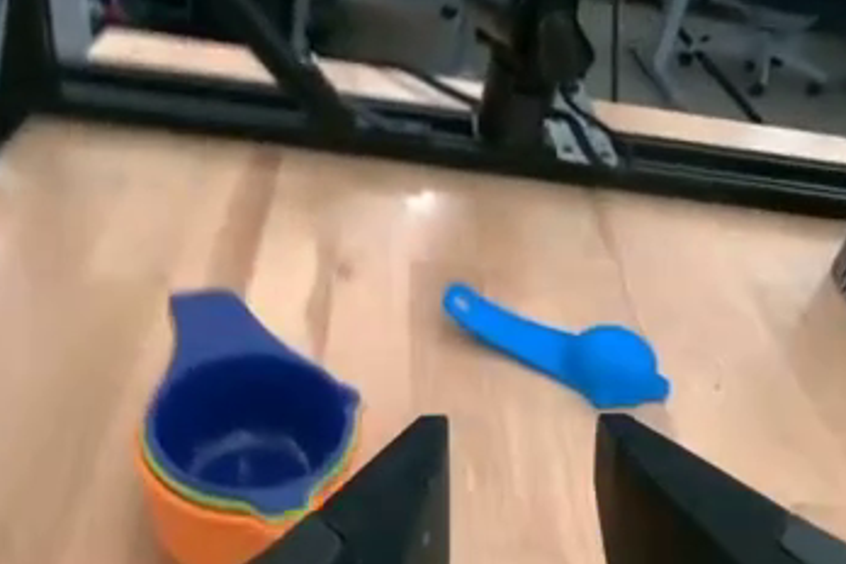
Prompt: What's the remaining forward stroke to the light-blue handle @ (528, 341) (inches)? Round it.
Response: That'd be 12 inches.

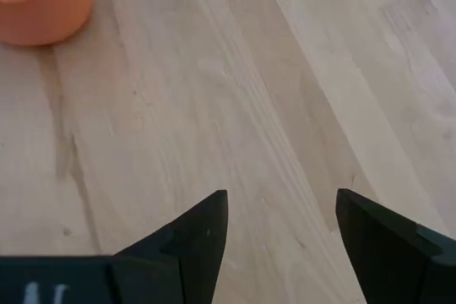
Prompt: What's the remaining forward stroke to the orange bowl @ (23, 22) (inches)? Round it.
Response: That'd be 3 inches.

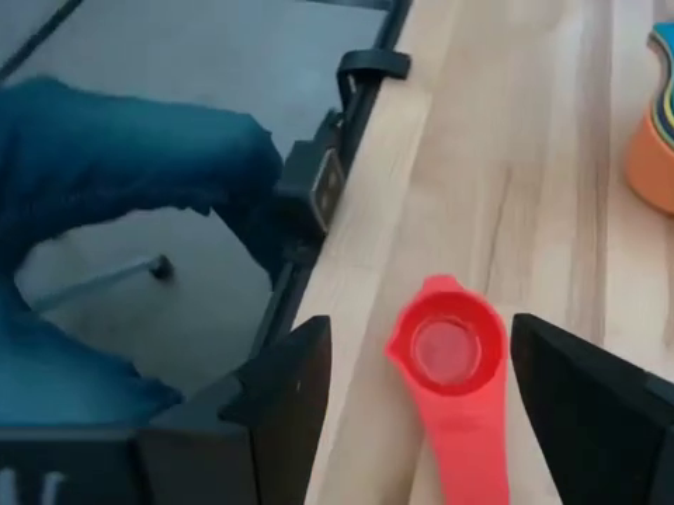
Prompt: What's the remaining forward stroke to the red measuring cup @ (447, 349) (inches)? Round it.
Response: That'd be 5 inches.

